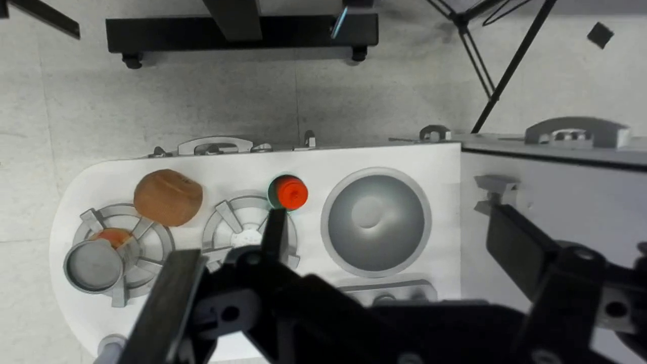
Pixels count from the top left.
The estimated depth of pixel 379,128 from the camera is 1.039 m.
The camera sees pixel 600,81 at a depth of 1.040 m.
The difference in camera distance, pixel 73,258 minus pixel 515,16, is -0.587 m.
